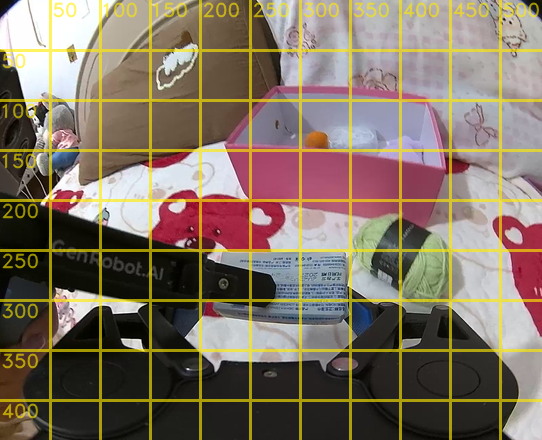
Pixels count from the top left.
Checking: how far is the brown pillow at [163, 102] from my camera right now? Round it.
49 cm
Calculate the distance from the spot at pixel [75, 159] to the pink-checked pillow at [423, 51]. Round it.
134 cm
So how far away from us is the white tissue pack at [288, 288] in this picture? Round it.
11 cm
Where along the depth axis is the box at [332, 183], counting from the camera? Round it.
31 cm
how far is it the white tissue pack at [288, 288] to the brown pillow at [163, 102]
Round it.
56 cm
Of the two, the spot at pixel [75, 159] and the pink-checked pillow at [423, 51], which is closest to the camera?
The pink-checked pillow at [423, 51]
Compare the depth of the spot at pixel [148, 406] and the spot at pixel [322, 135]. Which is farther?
The spot at pixel [322, 135]
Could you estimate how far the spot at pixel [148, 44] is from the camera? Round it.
48 cm
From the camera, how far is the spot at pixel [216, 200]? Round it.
42 cm
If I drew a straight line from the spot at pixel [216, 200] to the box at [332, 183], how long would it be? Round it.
20 cm
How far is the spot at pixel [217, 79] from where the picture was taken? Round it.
44 cm
